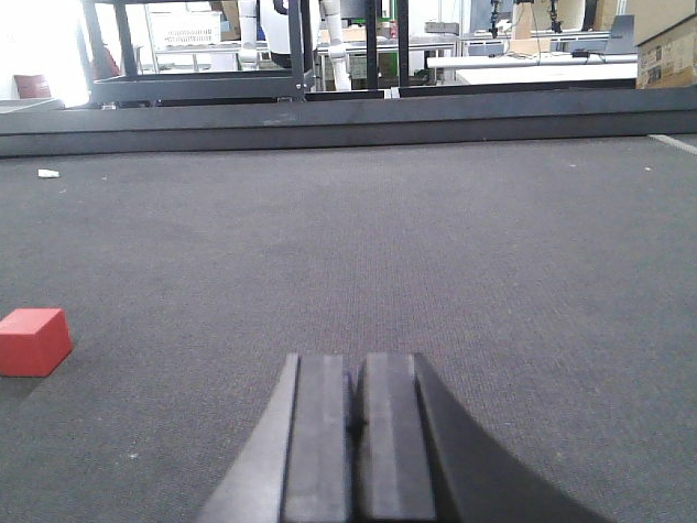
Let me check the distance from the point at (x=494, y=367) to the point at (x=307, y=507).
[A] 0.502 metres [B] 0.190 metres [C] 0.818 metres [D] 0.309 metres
[D]

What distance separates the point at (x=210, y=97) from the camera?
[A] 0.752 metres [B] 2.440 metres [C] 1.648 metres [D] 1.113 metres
[C]

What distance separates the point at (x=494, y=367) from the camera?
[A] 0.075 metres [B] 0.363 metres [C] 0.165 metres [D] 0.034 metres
[B]

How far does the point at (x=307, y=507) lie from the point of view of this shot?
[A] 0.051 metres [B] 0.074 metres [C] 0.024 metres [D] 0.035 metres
[B]

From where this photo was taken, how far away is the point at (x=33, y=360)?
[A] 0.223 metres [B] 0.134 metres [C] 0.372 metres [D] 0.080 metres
[C]

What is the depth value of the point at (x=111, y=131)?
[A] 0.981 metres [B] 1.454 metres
[A]

